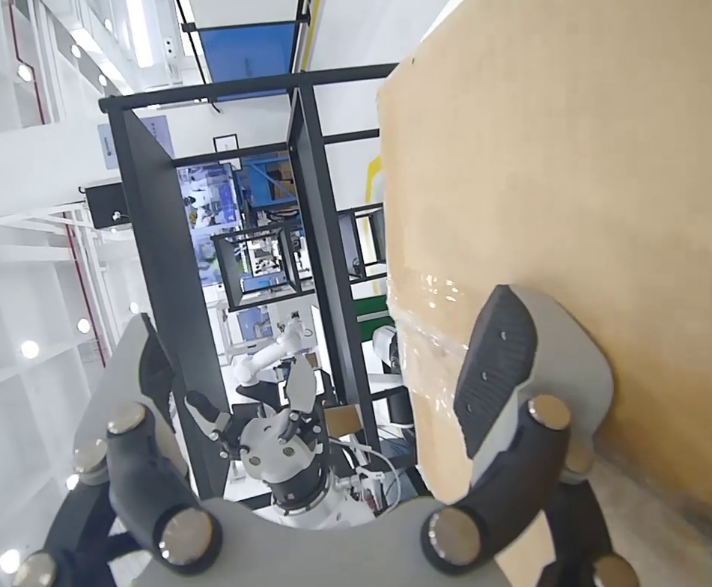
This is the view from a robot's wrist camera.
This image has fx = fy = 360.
Pixel (96, 205) appears at a camera distance of 3002 mm.
The direct distance between pixel (325, 586) and pixel (506, 77) works out to 117 mm.
Measured from the camera, pixel (111, 448) is 73 mm away.
Between pixel (609, 565) and pixel (498, 134), the one lying at greater depth is pixel (498, 134).
